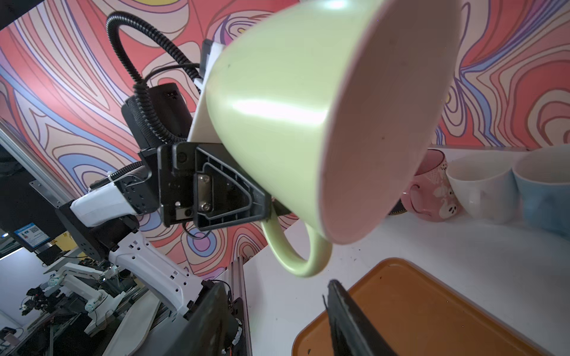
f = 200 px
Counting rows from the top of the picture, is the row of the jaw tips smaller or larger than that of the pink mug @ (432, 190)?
larger
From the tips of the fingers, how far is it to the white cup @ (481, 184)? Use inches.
roughly 15.3 in
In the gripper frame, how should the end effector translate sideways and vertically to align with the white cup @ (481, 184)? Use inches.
right 12.5 in and down 2.4 in
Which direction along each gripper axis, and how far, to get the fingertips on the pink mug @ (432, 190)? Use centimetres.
right 29.8 cm, down 10.3 cm and forward 27.1 cm
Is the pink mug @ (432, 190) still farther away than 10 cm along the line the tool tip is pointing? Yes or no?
yes
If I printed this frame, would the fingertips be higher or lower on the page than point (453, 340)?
higher
